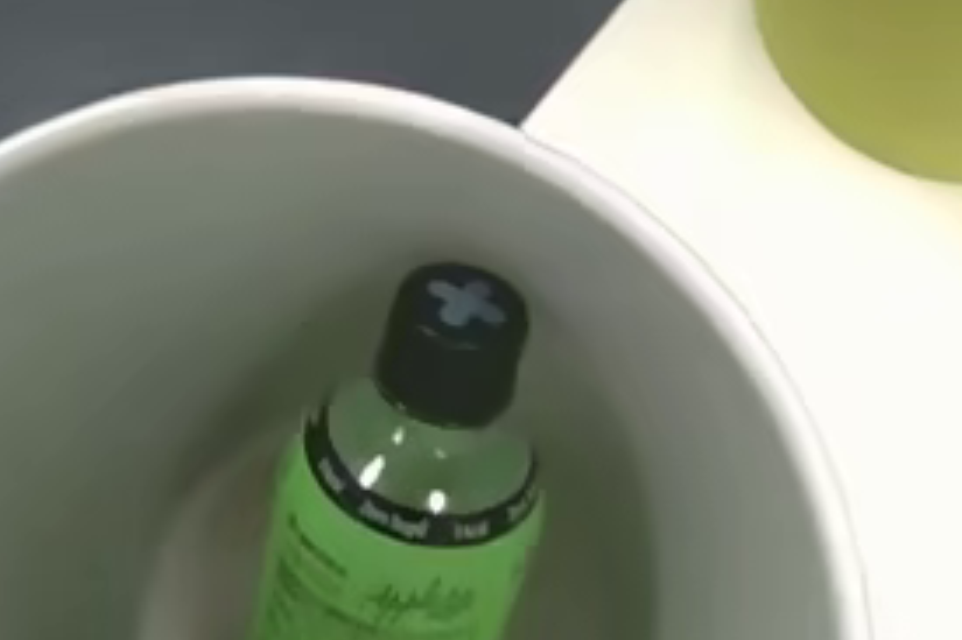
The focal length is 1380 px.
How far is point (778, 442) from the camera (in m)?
0.24
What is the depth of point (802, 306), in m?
0.47
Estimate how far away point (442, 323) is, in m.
0.29
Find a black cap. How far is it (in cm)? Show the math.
Pixel: (449, 340)
Edges: (432, 422), (473, 266)
Size in the image = √((473 - 432)² + (422 - 266)²) = 161 px
Actual size ≈ 3.5 cm
Distance = focal length × actual size / size in the image = 1380 × 3.5 / 161 = 30.0 cm
